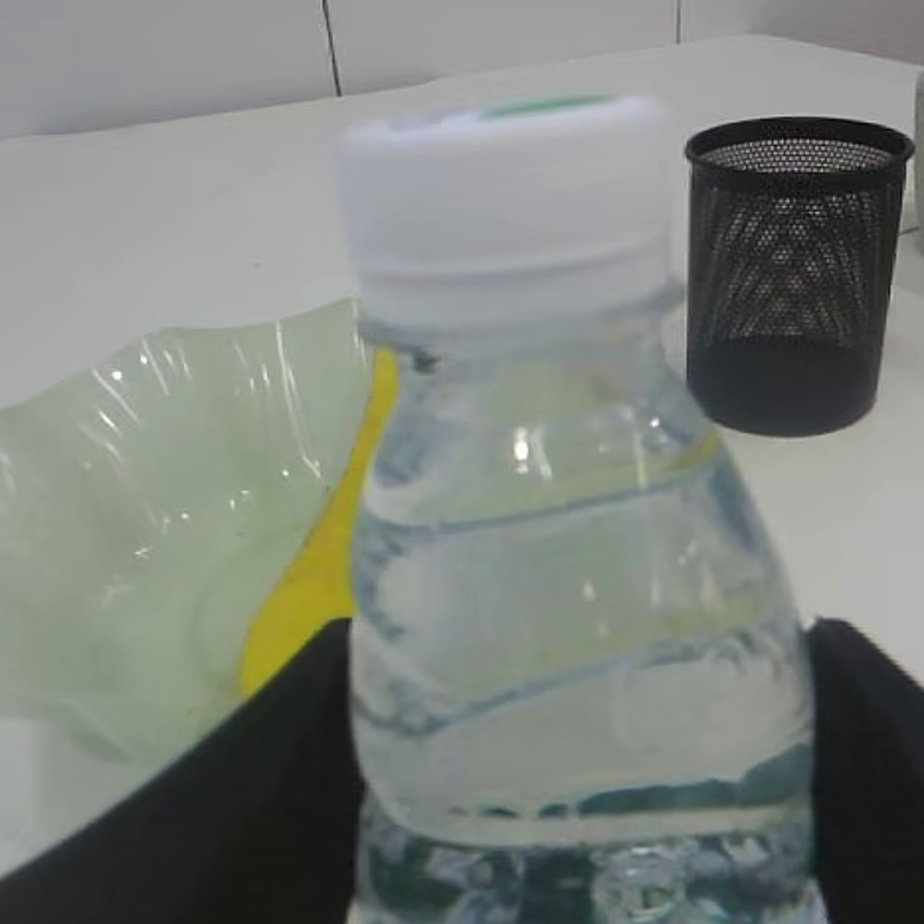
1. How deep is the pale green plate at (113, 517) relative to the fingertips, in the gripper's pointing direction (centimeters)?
18.1 cm
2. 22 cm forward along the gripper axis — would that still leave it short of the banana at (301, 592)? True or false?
false
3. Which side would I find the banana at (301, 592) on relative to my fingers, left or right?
left
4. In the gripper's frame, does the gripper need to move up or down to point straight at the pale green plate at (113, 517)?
down
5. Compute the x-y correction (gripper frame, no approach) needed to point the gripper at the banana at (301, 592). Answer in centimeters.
left: 7.3 cm / down: 5.5 cm
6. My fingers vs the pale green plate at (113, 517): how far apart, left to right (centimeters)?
left: 14.9 cm
